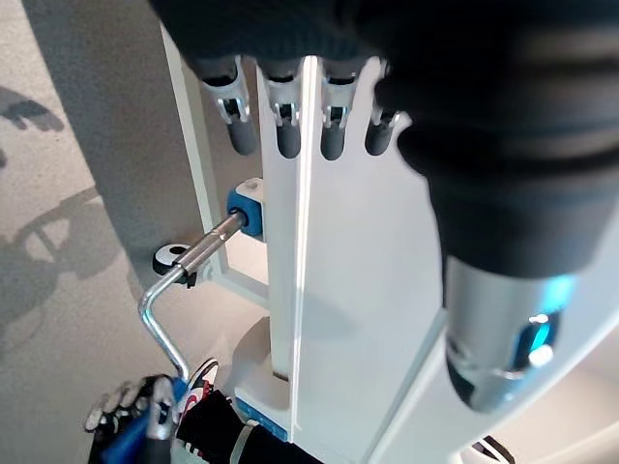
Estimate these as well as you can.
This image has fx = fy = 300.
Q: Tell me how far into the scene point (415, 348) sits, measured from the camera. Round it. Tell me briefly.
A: Its depth is about 0.16 m.
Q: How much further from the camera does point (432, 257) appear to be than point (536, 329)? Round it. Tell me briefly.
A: It's 0.06 m deeper.
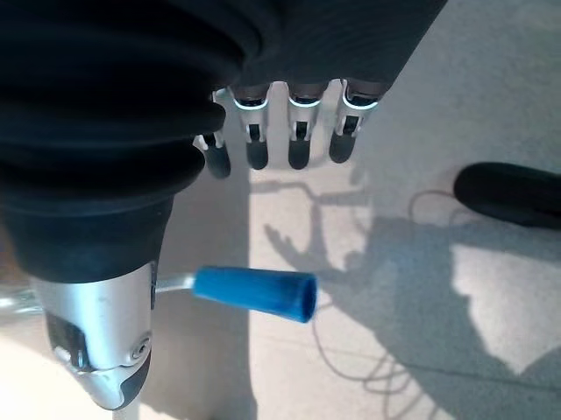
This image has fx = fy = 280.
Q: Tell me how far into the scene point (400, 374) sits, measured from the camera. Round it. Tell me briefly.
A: Its depth is about 0.41 m.
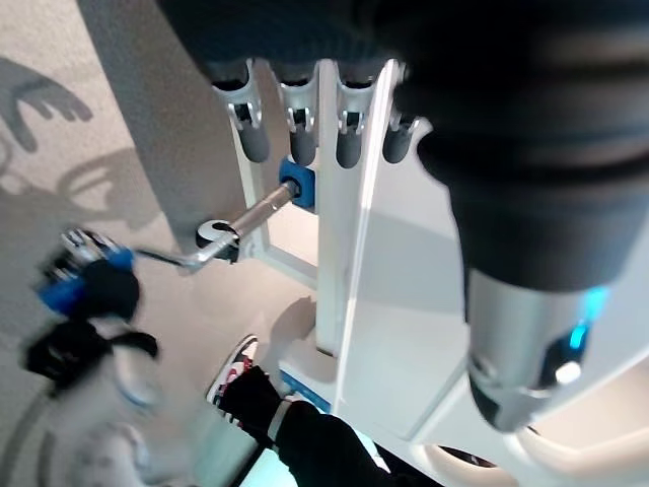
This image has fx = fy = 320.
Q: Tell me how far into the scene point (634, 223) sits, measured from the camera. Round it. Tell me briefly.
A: Its depth is about 0.05 m.
